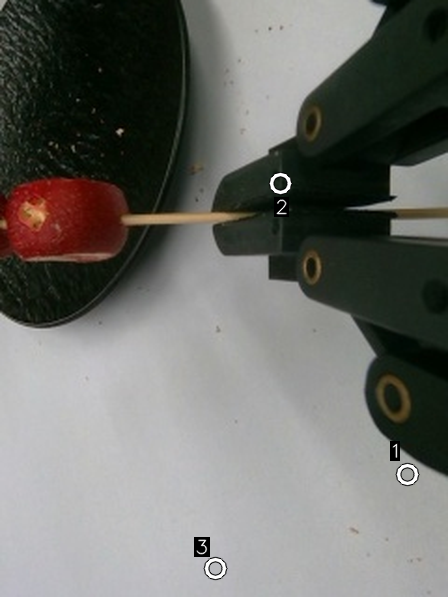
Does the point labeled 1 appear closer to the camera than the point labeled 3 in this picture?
yes

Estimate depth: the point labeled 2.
75 mm

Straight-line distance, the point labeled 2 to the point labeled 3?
168 mm

